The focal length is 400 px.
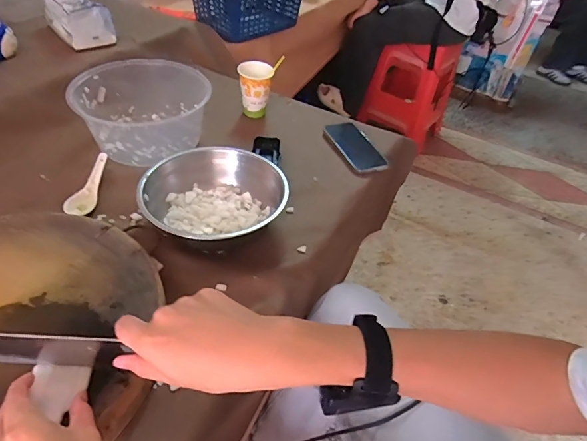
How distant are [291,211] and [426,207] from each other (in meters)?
1.242

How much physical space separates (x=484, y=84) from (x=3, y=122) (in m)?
2.504

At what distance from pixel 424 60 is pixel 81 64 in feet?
4.852

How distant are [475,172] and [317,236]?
1.663 m

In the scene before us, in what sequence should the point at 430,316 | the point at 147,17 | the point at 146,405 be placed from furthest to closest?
the point at 430,316 → the point at 147,17 → the point at 146,405

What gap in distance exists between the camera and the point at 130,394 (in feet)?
1.302

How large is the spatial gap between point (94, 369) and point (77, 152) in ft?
1.432

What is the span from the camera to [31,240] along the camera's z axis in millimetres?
514

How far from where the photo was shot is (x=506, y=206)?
1786 mm

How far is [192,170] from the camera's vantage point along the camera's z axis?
2.136 ft

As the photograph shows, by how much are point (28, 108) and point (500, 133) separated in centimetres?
233.9

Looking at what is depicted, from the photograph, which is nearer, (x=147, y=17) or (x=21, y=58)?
(x=21, y=58)

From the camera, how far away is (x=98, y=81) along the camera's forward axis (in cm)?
73.7

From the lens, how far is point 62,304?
0.451 metres

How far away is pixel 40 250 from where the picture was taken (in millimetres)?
506

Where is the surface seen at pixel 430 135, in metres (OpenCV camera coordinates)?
(0.730, -0.453, 2.127)

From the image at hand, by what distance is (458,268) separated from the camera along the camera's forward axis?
5.008ft

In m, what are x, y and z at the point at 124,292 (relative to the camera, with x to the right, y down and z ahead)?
(-0.199, 0.085, 0.471)

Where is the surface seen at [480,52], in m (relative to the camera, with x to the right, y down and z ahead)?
(1.089, -0.977, 2.316)

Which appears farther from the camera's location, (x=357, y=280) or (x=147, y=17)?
(x=357, y=280)

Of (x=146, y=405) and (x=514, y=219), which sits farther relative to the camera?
(x=514, y=219)

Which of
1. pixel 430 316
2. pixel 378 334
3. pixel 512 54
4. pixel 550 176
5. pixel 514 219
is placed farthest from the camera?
pixel 512 54

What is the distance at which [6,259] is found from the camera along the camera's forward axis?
1.605ft
